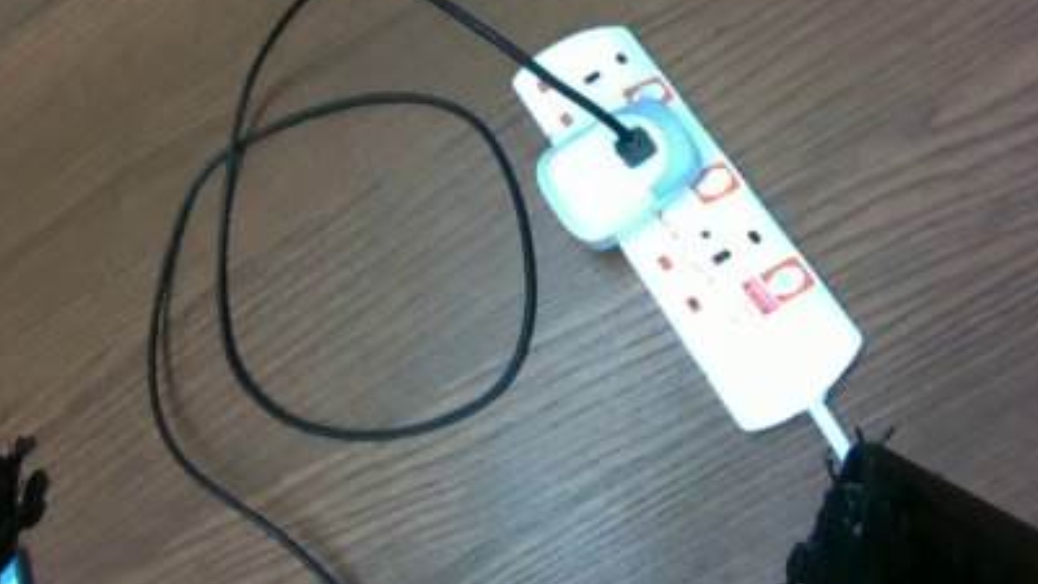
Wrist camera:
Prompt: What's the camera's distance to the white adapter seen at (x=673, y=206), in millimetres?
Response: 390 millimetres or so.

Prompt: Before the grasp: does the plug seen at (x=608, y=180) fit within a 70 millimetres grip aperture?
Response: Yes.

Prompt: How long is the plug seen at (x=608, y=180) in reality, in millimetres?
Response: Estimated 68 millimetres.

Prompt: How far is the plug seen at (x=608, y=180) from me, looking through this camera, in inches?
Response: About 14.8 inches.

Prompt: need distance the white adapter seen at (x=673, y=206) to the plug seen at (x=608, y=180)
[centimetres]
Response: I get 3.9 centimetres.

